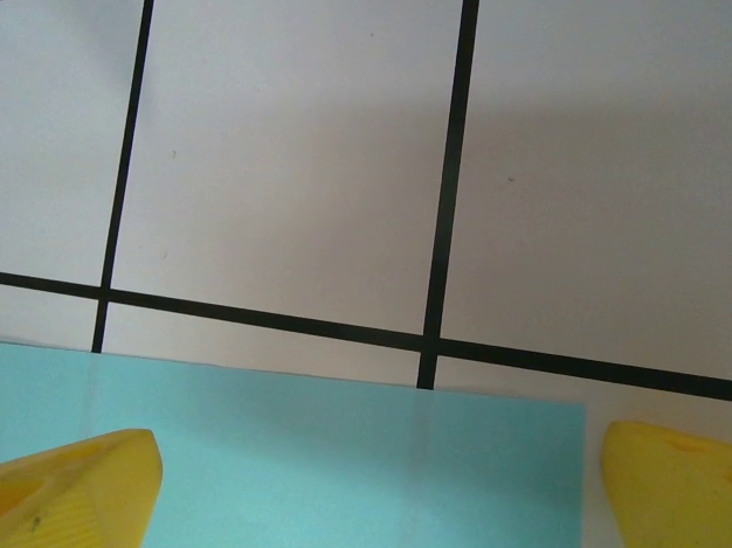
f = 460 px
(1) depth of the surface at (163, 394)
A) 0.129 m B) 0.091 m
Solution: A)
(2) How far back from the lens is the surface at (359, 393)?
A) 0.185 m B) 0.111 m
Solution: B)
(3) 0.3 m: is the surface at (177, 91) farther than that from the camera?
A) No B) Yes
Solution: A)
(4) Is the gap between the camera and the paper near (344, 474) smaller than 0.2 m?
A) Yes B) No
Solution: A)
